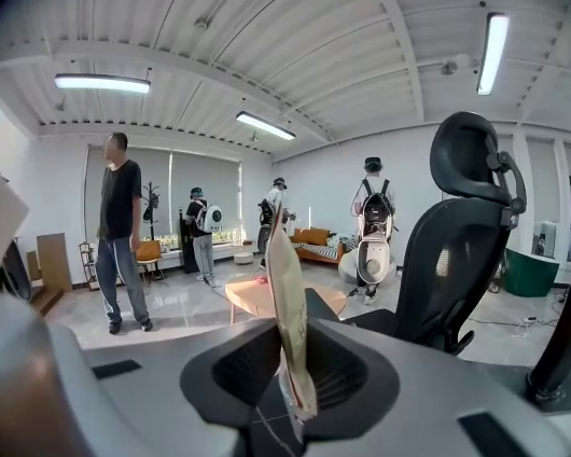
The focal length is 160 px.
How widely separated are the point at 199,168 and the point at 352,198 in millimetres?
3504

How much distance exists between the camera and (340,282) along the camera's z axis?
228.4 centimetres

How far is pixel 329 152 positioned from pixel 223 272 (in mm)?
3455

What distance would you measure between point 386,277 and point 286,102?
313.5 cm

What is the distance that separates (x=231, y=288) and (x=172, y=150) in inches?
136.60

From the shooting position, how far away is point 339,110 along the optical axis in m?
2.44

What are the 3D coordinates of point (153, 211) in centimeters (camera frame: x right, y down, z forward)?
(-275.6, -38.8, 293.0)

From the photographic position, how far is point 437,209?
156 millimetres

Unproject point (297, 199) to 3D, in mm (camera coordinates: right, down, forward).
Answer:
(321, -756, 4253)

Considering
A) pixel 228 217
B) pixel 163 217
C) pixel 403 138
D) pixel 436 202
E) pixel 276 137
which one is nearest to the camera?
pixel 436 202

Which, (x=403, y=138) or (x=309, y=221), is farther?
(x=309, y=221)

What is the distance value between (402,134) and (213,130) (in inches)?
147.35

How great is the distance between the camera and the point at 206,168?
3614mm

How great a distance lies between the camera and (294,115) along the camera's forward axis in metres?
2.55

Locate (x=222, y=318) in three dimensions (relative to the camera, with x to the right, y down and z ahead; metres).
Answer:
(-0.690, 0.951, 1.546)

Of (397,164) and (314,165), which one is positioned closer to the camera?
(397,164)

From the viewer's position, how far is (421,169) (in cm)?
226.0

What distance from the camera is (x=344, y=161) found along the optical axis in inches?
130.24

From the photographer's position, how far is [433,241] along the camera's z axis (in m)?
0.16

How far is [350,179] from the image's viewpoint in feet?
10.65

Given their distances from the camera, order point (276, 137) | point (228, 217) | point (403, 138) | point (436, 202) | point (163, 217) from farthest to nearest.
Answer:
1. point (228, 217)
2. point (276, 137)
3. point (163, 217)
4. point (403, 138)
5. point (436, 202)

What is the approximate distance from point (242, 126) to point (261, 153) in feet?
4.40

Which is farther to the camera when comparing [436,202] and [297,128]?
[297,128]
